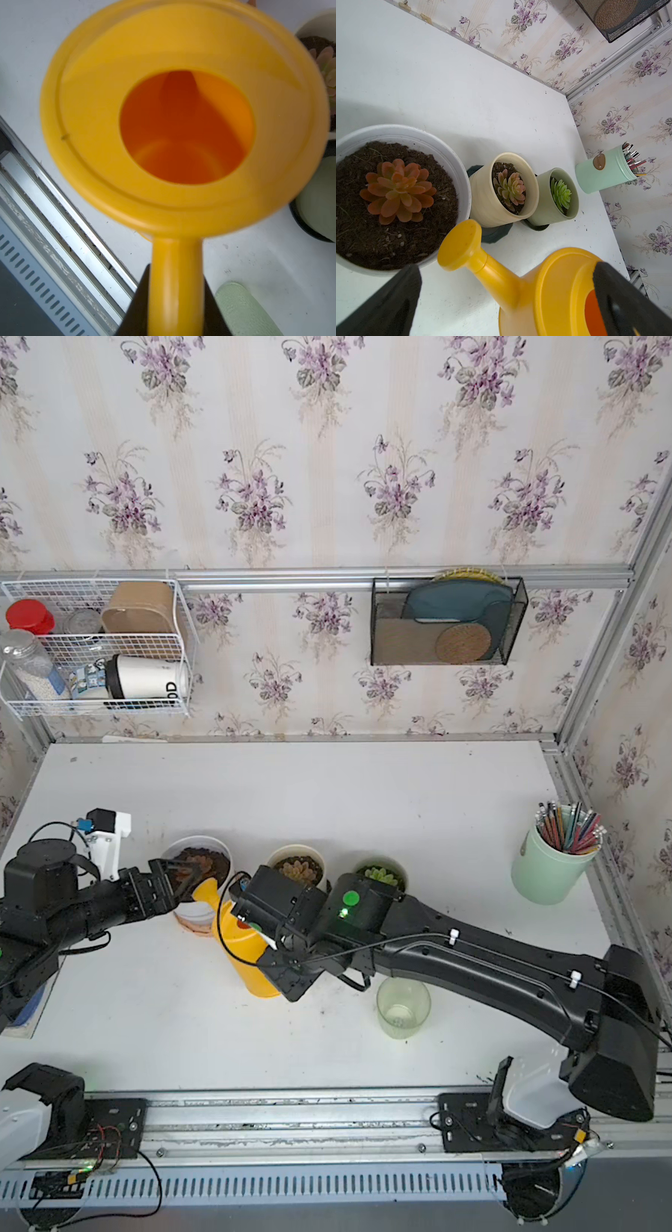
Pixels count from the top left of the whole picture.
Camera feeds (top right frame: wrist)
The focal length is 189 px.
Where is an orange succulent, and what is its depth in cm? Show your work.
Position in the image: (398, 190)
Opposite edges: (394, 159), (401, 220)
Size in pixels = sqrt((401 - 394)^2 + (220 - 159)^2) = 61 px
Actual size: about 5.8 cm
Depth = focal length * actual size / size in pixels = 189 * 5.8 / 61 = 18.0 cm
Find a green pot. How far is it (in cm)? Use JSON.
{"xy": [558, 193], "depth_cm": 38.2}
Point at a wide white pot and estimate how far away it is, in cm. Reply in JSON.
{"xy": [388, 129], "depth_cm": 18.7}
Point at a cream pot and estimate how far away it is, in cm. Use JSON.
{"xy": [485, 199], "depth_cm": 27.4}
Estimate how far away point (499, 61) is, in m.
0.646
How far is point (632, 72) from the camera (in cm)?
74.1
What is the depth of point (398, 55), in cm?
35.8
